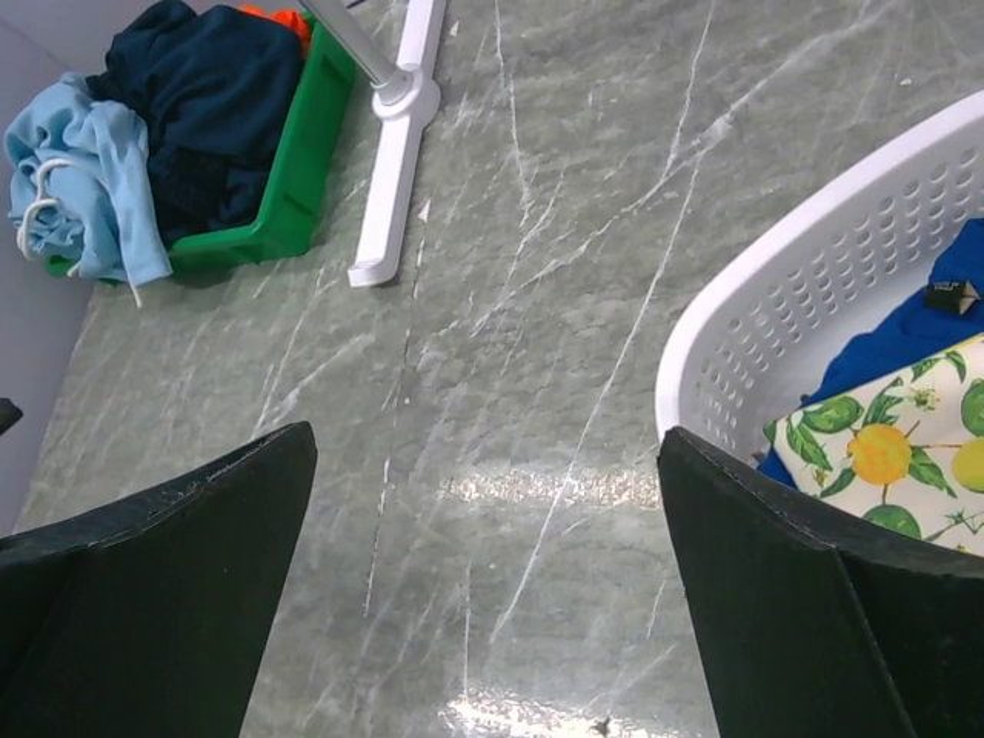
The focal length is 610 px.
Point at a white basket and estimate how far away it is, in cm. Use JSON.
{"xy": [754, 345], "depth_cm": 29.1}
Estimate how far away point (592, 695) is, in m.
0.318
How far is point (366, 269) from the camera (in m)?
0.468
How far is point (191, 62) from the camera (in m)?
0.525
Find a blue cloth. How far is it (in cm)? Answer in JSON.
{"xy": [100, 226], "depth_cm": 55.6}
